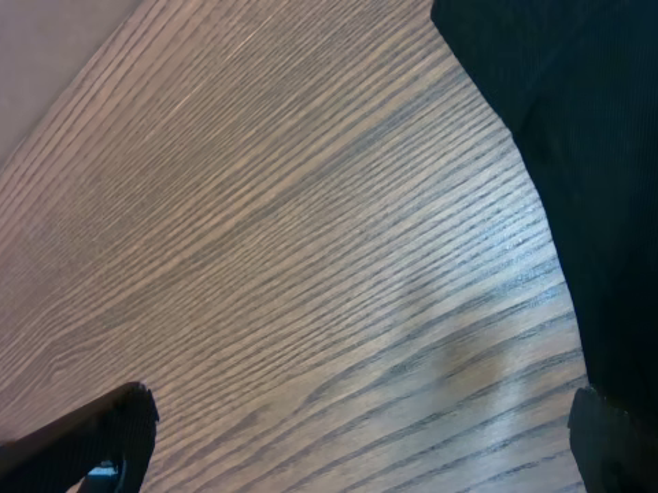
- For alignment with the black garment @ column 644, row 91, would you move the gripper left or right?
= right
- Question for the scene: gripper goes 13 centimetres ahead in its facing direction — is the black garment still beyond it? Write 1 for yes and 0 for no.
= 0
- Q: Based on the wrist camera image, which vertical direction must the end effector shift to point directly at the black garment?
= up
